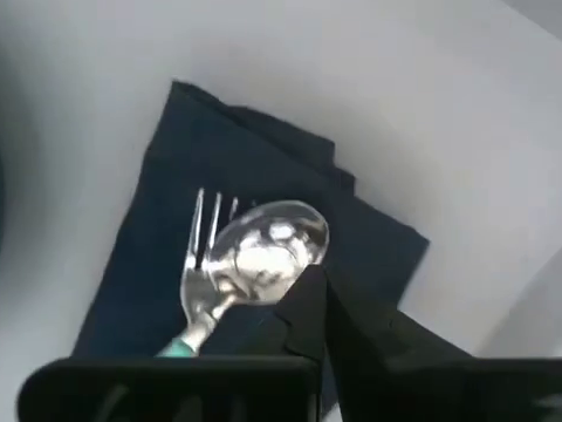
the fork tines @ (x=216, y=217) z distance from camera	152 millimetres
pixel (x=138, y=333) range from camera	167 millimetres
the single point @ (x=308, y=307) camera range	77 millimetres
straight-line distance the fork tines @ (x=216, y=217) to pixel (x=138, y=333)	65 millimetres
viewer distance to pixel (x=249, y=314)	156 millimetres
